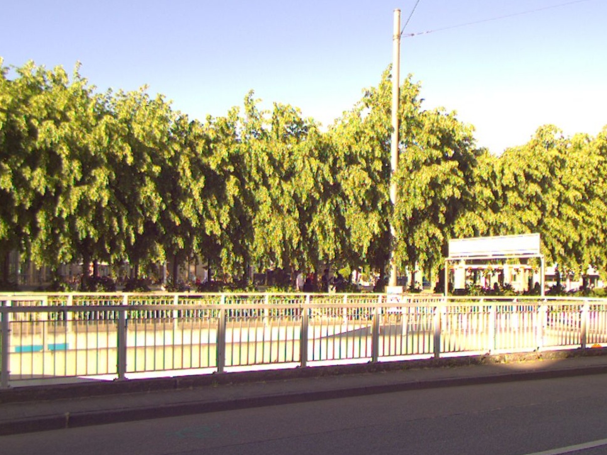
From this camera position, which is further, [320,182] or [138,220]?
[320,182]

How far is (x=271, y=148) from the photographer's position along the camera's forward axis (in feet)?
71.4

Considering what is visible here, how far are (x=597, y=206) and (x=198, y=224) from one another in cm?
1550

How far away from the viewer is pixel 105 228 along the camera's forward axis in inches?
744

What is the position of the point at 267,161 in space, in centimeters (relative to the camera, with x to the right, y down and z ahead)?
(-123, -212, 2099)

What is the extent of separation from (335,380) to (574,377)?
4.05m

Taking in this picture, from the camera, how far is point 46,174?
17.4 metres

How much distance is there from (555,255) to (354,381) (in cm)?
1812

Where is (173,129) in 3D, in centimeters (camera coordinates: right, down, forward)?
(-425, -305, 2038)

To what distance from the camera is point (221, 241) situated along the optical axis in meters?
20.9

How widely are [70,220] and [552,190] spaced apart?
1770cm

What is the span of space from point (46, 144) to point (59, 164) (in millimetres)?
1449

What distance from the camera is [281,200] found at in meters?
21.4

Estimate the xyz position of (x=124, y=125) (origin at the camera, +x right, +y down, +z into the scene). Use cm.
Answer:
(-560, -306, 1953)

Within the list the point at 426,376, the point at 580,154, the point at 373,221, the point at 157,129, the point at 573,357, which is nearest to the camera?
the point at 426,376

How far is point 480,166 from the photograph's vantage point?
76.1ft

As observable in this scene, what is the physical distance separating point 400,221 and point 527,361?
1142 centimetres

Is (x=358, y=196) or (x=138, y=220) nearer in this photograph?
(x=138, y=220)

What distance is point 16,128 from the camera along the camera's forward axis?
18.0 metres

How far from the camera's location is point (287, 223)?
20.7 m

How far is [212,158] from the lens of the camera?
2025 centimetres

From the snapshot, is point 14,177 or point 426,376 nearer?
point 426,376

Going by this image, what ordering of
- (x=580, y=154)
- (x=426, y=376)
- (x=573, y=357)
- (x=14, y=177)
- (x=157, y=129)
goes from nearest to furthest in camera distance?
(x=426, y=376)
(x=573, y=357)
(x=14, y=177)
(x=157, y=129)
(x=580, y=154)
